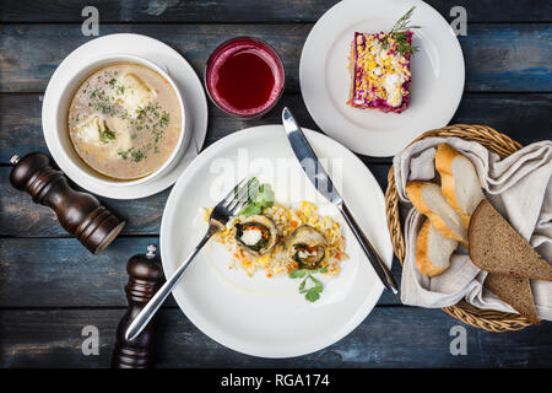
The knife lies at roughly 69 centimeters from the camera.
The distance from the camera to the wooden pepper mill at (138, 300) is 70 centimeters.
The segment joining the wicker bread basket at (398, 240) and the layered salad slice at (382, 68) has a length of 20 centimeters.
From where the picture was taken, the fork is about 70 centimeters away.
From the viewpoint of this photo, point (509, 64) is 74 centimeters away.
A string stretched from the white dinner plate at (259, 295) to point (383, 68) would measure 31 centimeters.
